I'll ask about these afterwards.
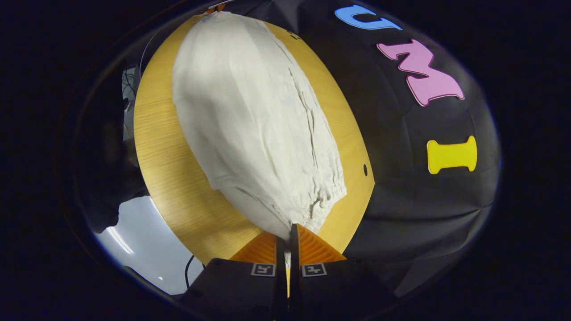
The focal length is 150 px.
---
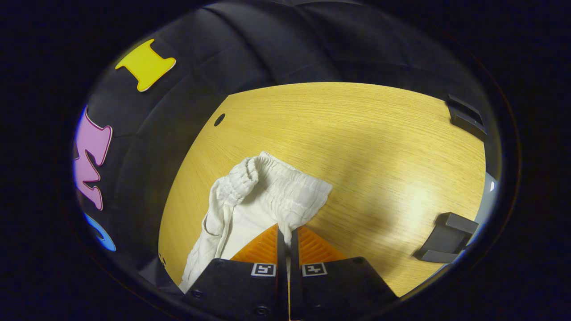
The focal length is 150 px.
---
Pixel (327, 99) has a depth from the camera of 20 centimeters.
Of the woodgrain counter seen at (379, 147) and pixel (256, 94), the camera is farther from pixel (256, 94).
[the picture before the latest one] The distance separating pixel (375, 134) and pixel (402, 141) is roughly 16 centimeters.
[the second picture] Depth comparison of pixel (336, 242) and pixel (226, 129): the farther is pixel (226, 129).
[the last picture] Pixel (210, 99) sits 48 centimeters from the camera.
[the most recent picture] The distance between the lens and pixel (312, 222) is 13 centimeters.
